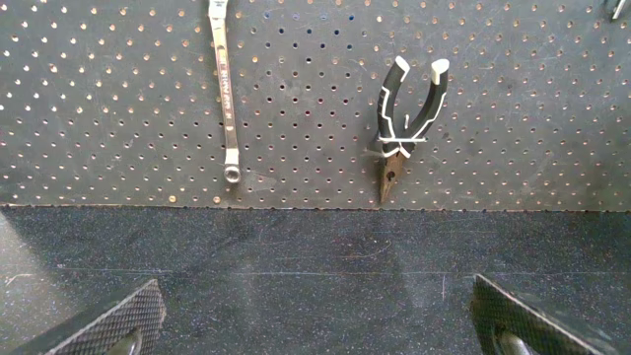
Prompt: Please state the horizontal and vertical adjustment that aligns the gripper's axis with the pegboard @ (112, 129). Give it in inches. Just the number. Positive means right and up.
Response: [-8.8, -1.2]

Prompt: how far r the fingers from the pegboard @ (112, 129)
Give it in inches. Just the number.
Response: 12.9

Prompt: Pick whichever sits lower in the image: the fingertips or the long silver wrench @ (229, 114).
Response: the fingertips

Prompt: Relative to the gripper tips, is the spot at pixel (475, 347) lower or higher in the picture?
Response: lower

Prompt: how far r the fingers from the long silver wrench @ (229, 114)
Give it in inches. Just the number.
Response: 10.3

